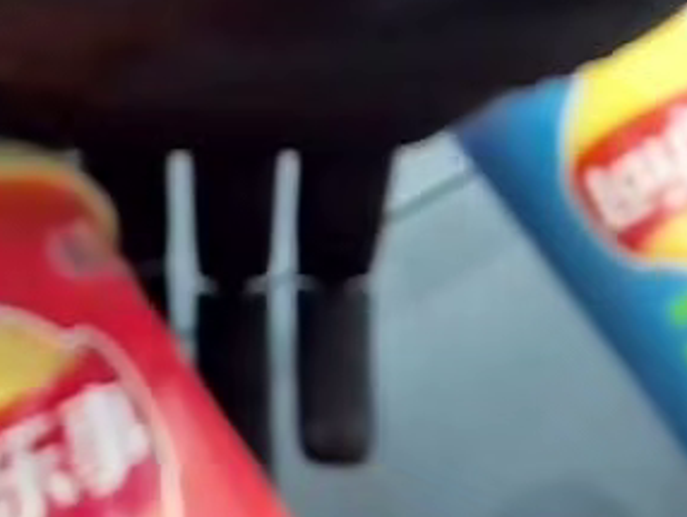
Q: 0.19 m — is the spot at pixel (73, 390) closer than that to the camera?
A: yep
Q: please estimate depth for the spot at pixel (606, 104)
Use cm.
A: around 14.8 cm
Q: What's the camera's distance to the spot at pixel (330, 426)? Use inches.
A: around 5.2 in
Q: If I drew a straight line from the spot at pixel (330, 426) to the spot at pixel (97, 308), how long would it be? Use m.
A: around 0.059 m
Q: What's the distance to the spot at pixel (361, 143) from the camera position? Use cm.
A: around 7.9 cm
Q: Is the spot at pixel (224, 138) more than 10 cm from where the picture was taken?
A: nope
